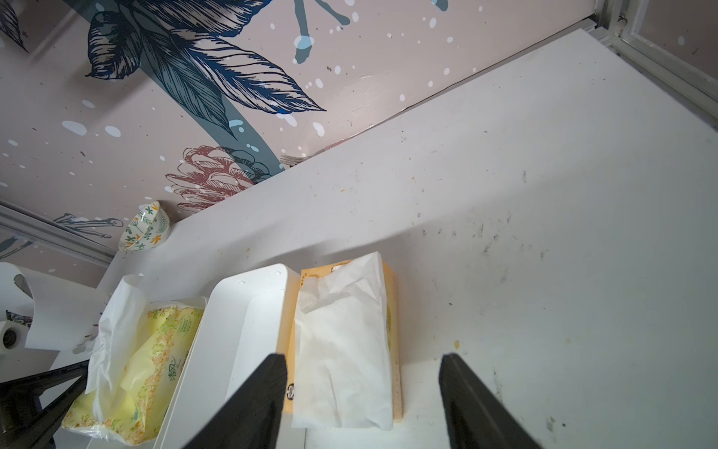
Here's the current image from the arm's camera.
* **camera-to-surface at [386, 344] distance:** 7.4 in
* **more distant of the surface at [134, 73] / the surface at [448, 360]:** The surface at [134, 73]
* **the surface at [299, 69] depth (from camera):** 16.6 in
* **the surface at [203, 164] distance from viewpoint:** 21.5 in
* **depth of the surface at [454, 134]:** 13.6 in
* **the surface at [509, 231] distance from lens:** 9.8 in
